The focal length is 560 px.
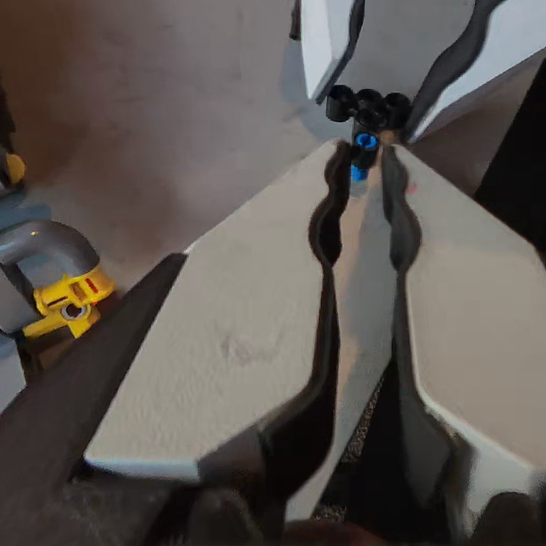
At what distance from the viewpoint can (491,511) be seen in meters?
0.060

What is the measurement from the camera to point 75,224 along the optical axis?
0.547 feet

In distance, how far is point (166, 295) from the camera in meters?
0.092

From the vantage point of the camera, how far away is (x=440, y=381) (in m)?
0.073

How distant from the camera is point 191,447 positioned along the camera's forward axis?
72 millimetres
